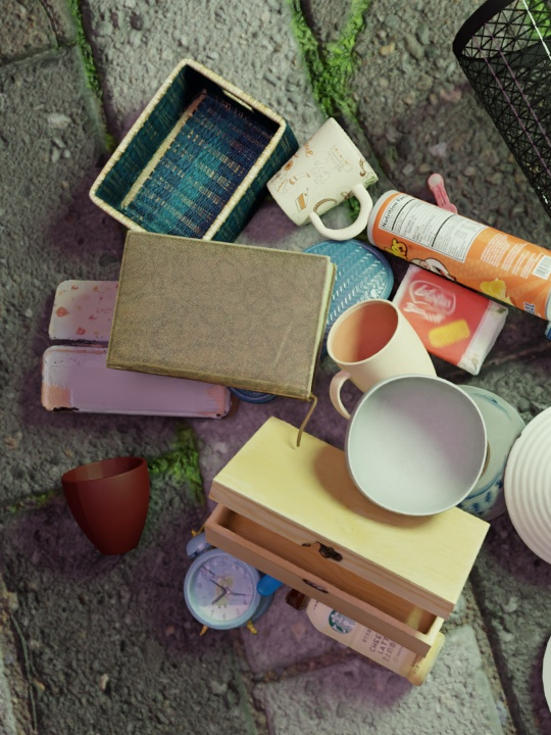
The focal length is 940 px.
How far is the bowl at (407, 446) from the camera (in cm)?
88.8
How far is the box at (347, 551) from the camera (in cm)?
90.7
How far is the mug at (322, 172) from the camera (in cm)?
98.7
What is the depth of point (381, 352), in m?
0.893
